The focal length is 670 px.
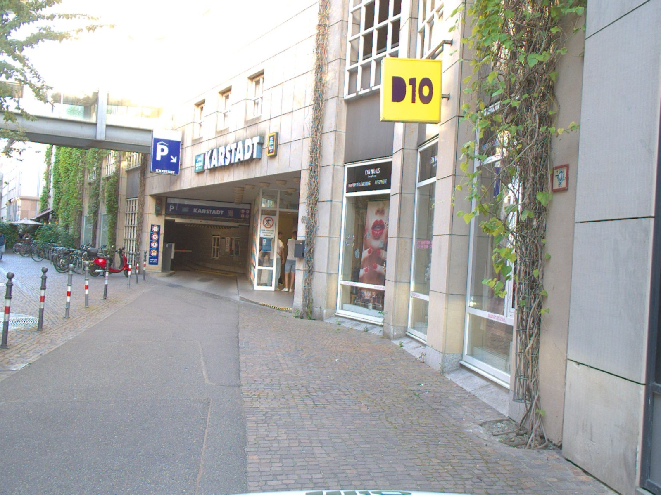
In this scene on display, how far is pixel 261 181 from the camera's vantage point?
19144 mm

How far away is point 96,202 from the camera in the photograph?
37205 millimetres

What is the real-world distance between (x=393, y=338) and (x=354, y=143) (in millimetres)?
4440

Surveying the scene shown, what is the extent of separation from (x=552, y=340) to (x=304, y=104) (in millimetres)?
11108

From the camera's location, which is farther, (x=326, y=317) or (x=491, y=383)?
(x=326, y=317)

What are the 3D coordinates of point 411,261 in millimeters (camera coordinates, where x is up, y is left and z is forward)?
(-229, -1421, 11739)

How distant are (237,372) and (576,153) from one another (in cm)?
463

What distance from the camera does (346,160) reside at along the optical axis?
14.5m

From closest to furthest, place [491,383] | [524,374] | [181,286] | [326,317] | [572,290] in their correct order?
1. [572,290]
2. [524,374]
3. [491,383]
4. [326,317]
5. [181,286]

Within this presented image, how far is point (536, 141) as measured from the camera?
5.82 meters

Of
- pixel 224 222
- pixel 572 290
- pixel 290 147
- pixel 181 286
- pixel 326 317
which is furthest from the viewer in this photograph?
pixel 224 222

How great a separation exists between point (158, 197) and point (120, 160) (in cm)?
617

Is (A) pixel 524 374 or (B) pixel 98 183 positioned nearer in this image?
(A) pixel 524 374

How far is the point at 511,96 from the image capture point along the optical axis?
593 cm

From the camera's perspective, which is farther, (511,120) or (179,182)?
(179,182)

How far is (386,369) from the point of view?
28.7 ft

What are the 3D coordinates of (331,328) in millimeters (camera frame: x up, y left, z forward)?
(-1503, -27, 12910)

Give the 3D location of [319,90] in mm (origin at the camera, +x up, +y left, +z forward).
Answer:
(3359, 253, 14901)

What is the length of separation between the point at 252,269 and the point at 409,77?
58.5 feet

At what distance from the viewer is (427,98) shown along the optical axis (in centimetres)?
905

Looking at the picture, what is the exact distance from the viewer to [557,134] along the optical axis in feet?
18.8

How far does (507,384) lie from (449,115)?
3696mm

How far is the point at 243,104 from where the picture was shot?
63.2 feet
